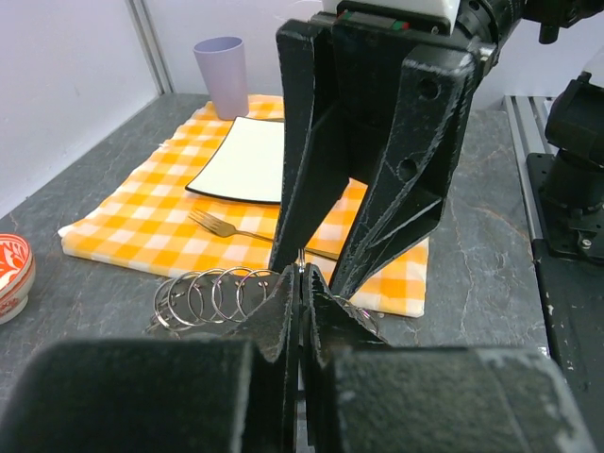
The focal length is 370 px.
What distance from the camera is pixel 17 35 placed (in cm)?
54.8

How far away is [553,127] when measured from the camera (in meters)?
0.388

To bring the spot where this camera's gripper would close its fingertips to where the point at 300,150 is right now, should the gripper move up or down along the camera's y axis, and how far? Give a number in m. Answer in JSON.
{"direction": "up", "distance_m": 0.055}

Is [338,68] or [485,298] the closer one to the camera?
[338,68]

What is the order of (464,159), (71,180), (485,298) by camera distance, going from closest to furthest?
(485,298), (464,159), (71,180)

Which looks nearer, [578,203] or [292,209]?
[292,209]

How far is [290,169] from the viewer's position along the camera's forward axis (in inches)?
7.12

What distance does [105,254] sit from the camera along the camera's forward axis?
0.436 metres

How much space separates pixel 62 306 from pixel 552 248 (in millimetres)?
537

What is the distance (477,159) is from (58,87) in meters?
0.688

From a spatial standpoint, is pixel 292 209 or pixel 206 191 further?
pixel 206 191

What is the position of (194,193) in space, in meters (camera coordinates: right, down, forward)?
(-0.159, -0.048, 0.521)

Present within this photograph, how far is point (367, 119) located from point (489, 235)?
318 millimetres

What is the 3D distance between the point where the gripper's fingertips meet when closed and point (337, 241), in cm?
28.9

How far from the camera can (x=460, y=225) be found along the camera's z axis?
0.446 meters

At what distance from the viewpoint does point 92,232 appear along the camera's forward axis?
0.469 m

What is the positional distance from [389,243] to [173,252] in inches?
12.42

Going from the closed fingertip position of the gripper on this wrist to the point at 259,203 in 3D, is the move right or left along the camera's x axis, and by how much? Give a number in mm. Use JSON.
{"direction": "left", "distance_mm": 61}

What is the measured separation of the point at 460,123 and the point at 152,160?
0.552m

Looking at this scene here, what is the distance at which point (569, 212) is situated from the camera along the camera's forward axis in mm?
428

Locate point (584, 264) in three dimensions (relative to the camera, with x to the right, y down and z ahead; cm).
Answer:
(29.3, 3.9, 38.7)

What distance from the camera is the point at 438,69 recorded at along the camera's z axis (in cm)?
12.1

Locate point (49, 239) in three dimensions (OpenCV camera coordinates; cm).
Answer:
(-34.2, 1.5, 48.5)

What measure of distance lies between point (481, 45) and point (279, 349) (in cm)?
12.6

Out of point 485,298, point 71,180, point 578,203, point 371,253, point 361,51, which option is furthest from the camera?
point 71,180

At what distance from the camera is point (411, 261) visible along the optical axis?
39.9 cm

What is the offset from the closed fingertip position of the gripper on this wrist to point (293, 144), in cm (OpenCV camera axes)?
(-0.5, -5.8, 2.8)
